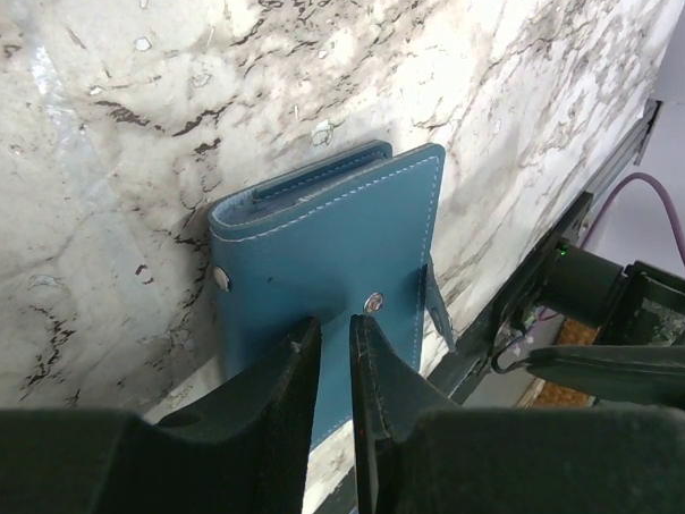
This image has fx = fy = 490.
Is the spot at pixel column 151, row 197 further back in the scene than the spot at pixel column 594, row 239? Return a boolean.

False

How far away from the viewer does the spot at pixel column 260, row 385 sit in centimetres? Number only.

9

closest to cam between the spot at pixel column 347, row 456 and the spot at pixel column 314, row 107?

spot at pixel column 314, row 107

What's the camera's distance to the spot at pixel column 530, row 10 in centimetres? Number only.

21

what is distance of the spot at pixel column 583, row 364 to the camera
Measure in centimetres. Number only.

15

